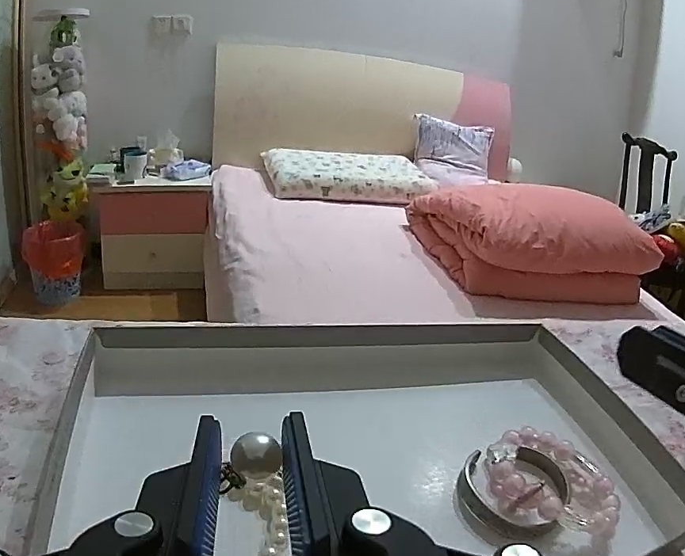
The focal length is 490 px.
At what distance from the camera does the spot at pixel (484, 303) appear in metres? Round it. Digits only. 1.2
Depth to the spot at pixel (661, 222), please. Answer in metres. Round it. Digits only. 2.1
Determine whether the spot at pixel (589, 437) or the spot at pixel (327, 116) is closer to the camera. spot at pixel (589, 437)
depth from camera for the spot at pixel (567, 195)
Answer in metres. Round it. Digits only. 1.4
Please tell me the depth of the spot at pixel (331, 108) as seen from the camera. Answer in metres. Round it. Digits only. 2.1
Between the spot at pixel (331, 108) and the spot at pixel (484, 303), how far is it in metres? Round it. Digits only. 1.3
